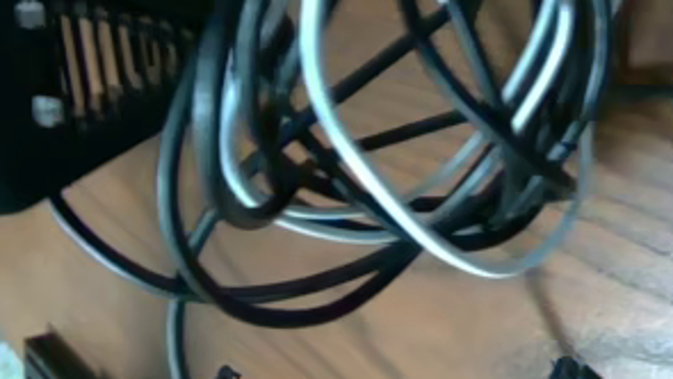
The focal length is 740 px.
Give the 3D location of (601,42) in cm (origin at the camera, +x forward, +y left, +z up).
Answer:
(17.2, -6.3, 3.5)

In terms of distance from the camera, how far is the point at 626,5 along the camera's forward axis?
19.6 centimetres

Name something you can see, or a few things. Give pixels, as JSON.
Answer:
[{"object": "coil", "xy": [402, 53]}]

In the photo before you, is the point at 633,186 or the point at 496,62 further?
the point at 496,62

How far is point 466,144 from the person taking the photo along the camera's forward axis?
8.94 inches

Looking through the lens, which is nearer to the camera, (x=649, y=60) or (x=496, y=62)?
(x=649, y=60)

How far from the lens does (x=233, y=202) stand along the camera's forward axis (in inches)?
5.91

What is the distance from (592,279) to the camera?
21.5 cm

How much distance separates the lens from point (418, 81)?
0.857ft

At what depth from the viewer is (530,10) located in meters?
0.22

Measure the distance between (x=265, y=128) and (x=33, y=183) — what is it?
5.7cm

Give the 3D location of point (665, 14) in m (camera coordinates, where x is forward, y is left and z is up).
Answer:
(0.188, -0.086, 0.046)

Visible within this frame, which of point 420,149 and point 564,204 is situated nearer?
point 564,204

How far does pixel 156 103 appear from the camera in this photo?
0.18 meters

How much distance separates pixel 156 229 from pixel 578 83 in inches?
12.35

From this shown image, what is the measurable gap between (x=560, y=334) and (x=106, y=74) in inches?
5.93

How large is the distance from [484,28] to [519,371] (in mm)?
111

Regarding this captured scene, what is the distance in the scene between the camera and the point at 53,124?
169mm
